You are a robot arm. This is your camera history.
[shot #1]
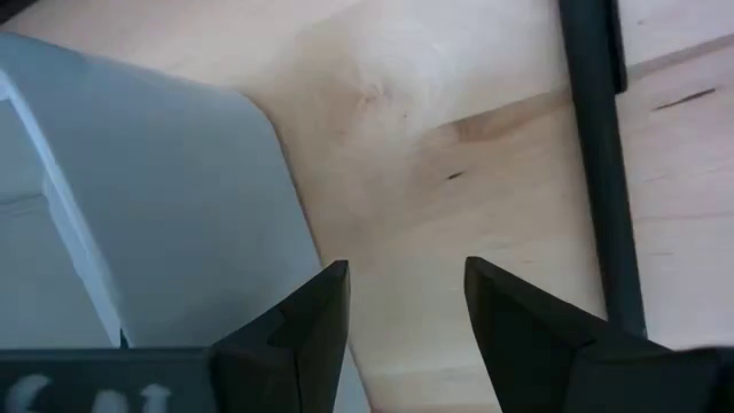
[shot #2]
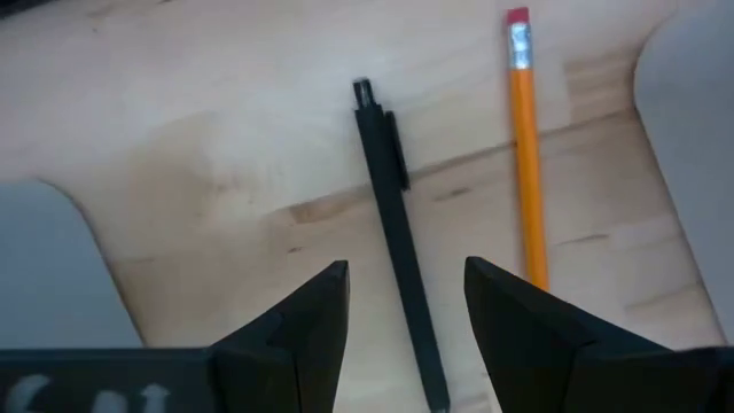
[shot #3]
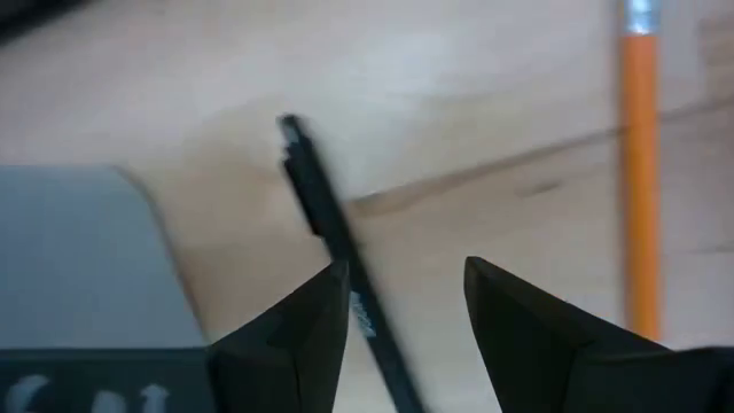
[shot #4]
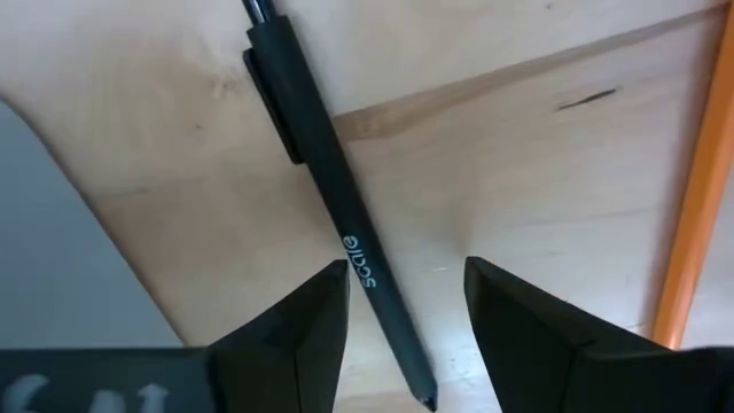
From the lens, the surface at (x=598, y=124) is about 9.2 cm away.
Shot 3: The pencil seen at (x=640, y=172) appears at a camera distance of 11.0 cm.
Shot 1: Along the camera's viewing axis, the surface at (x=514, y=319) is 7.6 cm out.
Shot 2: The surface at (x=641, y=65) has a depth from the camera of 12.8 cm.
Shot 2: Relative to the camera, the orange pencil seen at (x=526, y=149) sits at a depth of 13.4 cm.
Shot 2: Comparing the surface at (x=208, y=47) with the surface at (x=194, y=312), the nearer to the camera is the surface at (x=208, y=47).
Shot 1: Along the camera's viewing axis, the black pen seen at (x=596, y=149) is 10.4 cm out.
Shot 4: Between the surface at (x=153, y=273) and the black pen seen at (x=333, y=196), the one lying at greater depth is the surface at (x=153, y=273).
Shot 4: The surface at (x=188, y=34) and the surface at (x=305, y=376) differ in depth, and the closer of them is the surface at (x=305, y=376).
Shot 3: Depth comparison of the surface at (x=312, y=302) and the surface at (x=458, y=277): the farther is the surface at (x=458, y=277).
